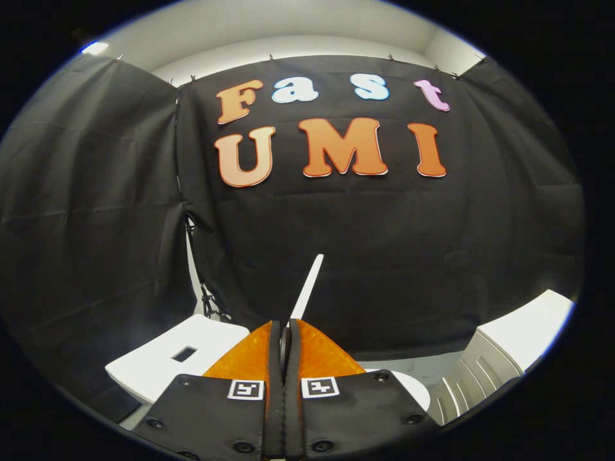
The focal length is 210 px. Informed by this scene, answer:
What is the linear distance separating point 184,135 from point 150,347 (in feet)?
4.511

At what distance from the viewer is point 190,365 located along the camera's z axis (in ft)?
1.094

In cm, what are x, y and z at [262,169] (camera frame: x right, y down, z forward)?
(-22.7, -36.7, 102.7)

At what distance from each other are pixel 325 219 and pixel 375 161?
16.44 inches

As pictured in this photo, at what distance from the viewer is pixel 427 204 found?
2.915 ft

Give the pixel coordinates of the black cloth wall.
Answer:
[91,211]

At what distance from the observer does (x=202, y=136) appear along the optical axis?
42.78 inches

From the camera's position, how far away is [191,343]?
433 mm

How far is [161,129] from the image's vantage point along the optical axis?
0.886m

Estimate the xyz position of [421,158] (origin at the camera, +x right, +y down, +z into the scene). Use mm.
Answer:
(588, -412, 861)

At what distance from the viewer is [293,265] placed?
3.618 feet

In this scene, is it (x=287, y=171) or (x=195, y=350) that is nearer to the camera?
(x=195, y=350)

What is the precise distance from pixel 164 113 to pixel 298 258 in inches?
53.65

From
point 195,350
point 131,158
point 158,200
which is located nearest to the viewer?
point 195,350

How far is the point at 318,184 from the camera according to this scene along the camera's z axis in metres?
0.986

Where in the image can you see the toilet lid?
(309, 287)

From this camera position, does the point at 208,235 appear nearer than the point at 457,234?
No

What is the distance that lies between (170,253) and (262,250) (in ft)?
2.092

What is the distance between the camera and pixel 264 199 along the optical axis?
1080 millimetres
